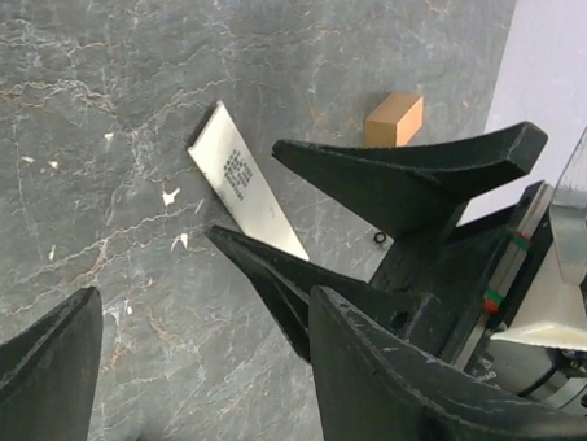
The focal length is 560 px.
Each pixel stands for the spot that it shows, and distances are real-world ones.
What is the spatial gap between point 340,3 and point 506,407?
0.300 m

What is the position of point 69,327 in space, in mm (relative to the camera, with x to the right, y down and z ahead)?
(-45, 21, 106)

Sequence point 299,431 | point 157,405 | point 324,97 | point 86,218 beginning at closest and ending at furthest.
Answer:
1. point 86,218
2. point 157,405
3. point 324,97
4. point 299,431

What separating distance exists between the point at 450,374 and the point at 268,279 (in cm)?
16.4

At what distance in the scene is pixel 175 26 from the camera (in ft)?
0.720

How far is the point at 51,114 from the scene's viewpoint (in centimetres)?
17.7

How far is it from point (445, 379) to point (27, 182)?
14.3cm

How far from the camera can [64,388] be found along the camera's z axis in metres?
0.101

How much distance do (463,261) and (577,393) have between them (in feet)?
0.215

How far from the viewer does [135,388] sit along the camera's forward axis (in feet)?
0.817

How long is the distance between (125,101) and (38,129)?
0.040m

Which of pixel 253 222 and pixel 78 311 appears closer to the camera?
pixel 78 311

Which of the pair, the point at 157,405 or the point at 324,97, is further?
the point at 324,97

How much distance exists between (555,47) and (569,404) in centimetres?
65.4

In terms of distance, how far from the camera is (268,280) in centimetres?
25.4

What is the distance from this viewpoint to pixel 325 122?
14.05 inches

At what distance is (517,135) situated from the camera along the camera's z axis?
0.219 metres

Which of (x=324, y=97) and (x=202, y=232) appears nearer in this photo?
(x=202, y=232)

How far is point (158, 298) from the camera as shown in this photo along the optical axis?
9.78 inches

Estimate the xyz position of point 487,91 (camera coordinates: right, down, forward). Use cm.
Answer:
(23.3, -15.7, 72.6)

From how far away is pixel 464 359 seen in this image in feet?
0.638

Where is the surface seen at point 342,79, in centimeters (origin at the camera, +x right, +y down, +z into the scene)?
(2.9, -8.8, 36.2)

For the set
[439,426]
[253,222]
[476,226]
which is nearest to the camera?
[439,426]
